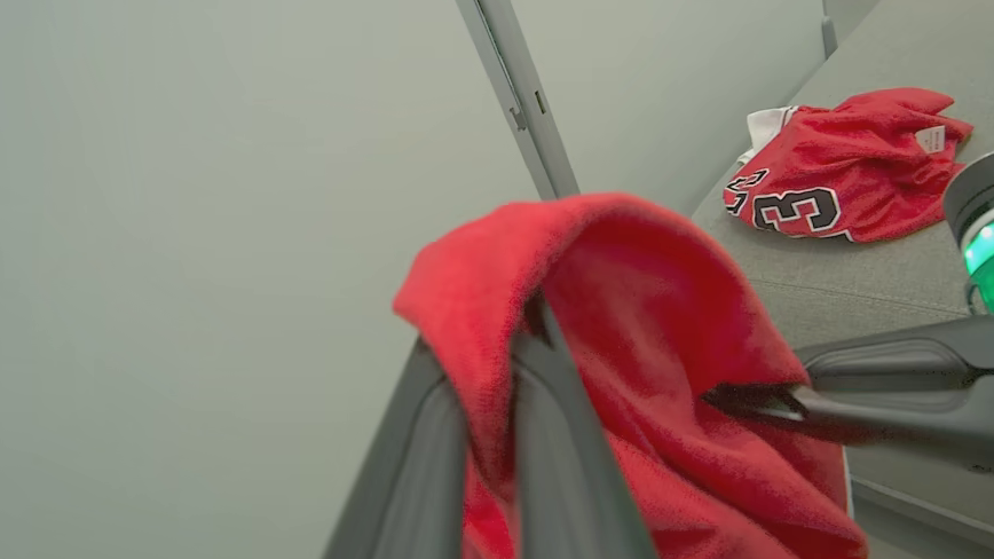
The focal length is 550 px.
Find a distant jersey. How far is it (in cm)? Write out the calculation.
Position in the image: (838, 171)
Endpoints: (838, 104), (859, 243)
Size in pixels = √((859 - 838)² + (243 - 104)²) = 141 px
True size ≈ 13.2 cm
Distance = focal length × true size / size in pixels = 550 × 13.2 / 141 = 51.5 cm
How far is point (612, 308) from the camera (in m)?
0.141
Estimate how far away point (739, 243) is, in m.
0.590
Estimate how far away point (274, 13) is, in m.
0.579
